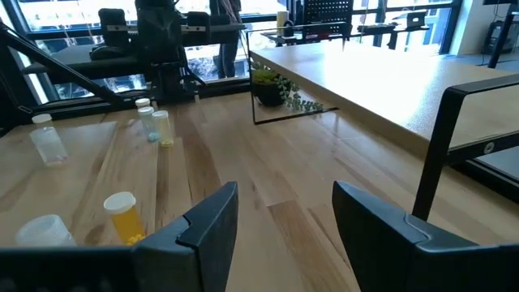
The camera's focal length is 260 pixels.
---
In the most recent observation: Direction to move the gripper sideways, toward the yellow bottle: left.
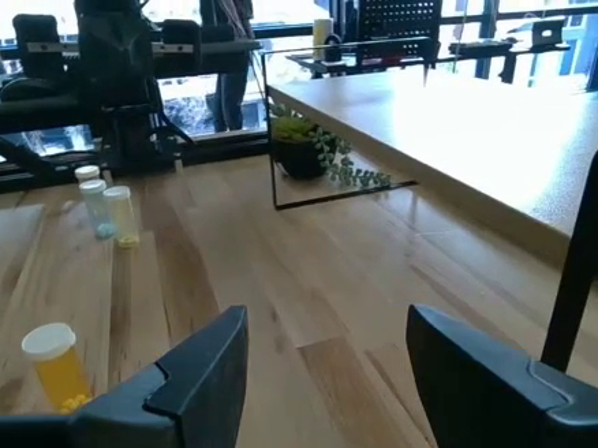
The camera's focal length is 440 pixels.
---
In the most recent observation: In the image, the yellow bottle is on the left.
